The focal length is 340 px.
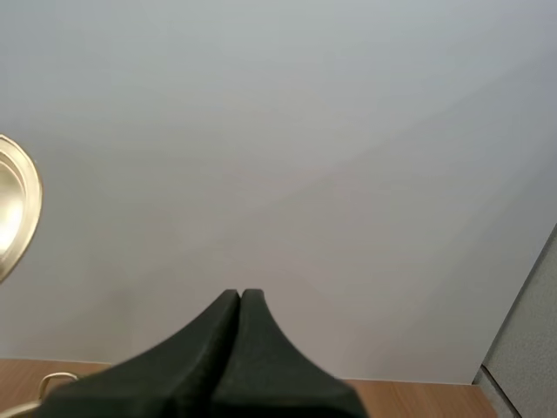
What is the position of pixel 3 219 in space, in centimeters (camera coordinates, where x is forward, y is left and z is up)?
(25.4, 21.1, -0.6)

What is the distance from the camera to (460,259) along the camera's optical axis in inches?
19.41

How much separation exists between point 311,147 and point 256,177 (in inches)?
3.09

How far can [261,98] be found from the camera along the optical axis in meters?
0.389

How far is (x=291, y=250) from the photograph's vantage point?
48.1cm

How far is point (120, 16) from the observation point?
0.350 meters

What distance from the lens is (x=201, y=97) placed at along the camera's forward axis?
387 millimetres

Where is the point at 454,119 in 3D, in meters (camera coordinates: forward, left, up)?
(0.403, -0.210, 0.112)

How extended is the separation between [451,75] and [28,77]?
1.566 ft

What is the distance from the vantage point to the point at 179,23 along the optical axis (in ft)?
1.159

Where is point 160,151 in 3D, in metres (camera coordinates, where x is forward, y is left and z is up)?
(0.414, 0.148, 0.074)

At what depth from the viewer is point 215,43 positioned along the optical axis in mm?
362

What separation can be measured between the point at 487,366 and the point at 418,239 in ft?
1.037

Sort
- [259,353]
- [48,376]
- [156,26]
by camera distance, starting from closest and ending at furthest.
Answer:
[259,353]
[156,26]
[48,376]

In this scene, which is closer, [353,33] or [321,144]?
[353,33]

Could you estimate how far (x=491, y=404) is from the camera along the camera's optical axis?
579 millimetres

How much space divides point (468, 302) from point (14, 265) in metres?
0.578

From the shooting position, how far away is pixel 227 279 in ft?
1.647

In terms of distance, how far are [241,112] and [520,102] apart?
0.331m

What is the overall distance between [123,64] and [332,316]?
45.0cm

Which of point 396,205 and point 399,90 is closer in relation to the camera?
point 399,90

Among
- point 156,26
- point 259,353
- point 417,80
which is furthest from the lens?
point 417,80
